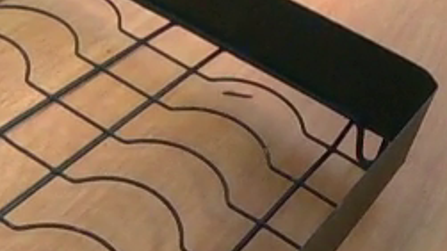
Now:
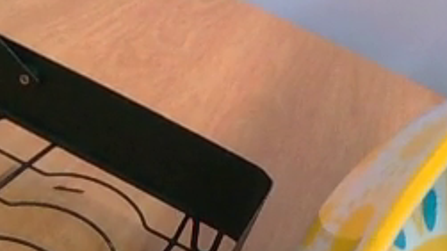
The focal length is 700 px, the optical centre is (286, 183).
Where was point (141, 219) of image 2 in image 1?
[301, 126]
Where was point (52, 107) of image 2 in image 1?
[217, 12]
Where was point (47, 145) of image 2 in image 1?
[214, 50]
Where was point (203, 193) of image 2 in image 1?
[366, 98]
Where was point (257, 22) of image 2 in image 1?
out of view
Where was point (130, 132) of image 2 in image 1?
[290, 35]
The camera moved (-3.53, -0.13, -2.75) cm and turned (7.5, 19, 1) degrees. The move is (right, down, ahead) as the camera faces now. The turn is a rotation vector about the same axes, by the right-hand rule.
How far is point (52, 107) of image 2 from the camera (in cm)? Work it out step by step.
In image 1: (217, 12)
Lens distortion: small
With the camera's turn undone = (217, 12) rotated by (-7.5, -19, -1) degrees = (-33, 99)
Shift in x = -33 - 52 = -85 px
Pixels from centre = -33 - 286 = -319 px
Depth = (focal length × move right - pixels from centre × move ahead) / shift = (700 × (-3.53) - (-319) × (-2.75)) / (-85) = (-2471 - 877.25) / (-85) = -3348.25 / (-85) = 39.4 cm
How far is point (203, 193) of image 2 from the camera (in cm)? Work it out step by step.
In image 1: (366, 98)
Lens distortion: small
With the camera's turn undone = (366, 98) rotated by (-7.5, -19, -1) degrees = (130, 191)
Shift in x = 130 - 203 = -73 px
Pixels from centre = 130 - 286 = -156 px
Depth = (focal length × move right - pixels from centre × move ahead) / shift = (700 × (-3.53) - (-156) × (-2.75)) / (-73) = (-2471 - 429) / (-73) = -2900 / (-73) = 39.7 cm
